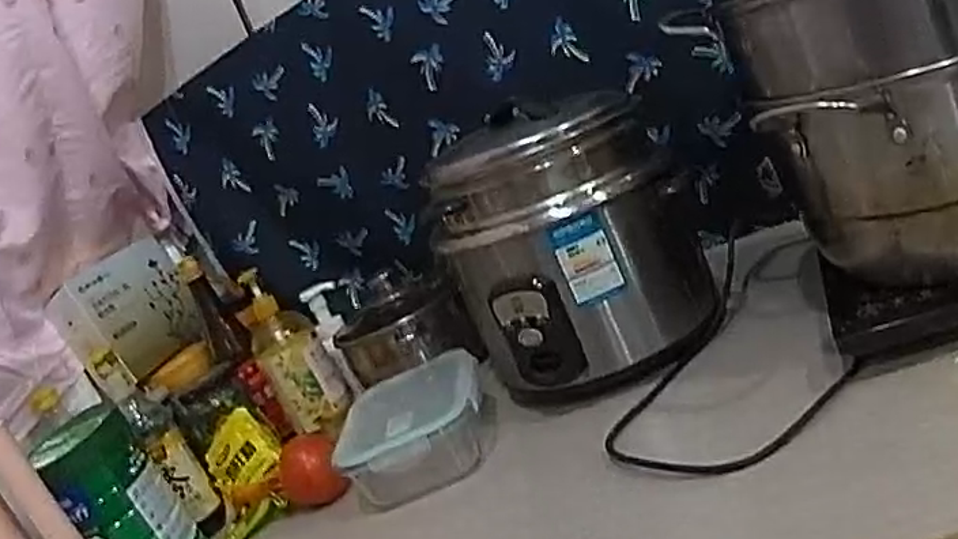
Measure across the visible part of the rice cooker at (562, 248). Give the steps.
Physical size: about 24.0 cm
Edge pixels: (462, 301), (685, 184)
Size in the image = sqrt((685 - 462)^2 + (301 - 184)^2) = 252 px
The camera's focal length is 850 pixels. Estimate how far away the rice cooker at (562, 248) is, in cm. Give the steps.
Depth = focal length * physical size / size in the image = 850 * 24.0 / 252 = 81.0 cm
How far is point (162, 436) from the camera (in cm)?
86.0
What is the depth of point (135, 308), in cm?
101.2
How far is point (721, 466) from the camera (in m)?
0.606
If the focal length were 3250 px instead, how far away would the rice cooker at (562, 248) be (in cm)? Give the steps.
Depth = focal length * physical size / size in the image = 3250 * 24.0 / 252 = 309.5 cm
